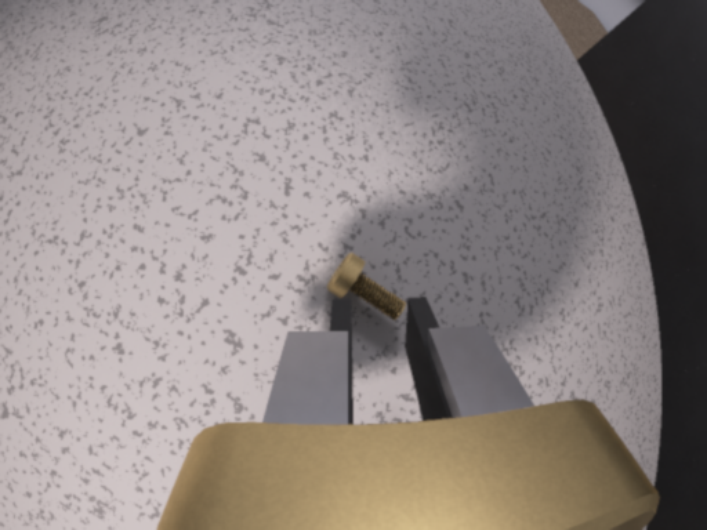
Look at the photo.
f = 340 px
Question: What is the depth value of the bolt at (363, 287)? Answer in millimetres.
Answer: Approx. 140 millimetres.

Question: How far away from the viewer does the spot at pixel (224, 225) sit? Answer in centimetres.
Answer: Approx. 14.2 centimetres.

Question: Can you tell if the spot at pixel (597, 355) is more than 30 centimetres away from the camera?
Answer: No.

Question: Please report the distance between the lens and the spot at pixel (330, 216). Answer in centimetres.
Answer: Approx. 15.8 centimetres.

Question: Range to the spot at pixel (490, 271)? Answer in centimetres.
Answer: Approx. 17.8 centimetres.

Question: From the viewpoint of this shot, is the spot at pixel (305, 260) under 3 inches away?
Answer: No.

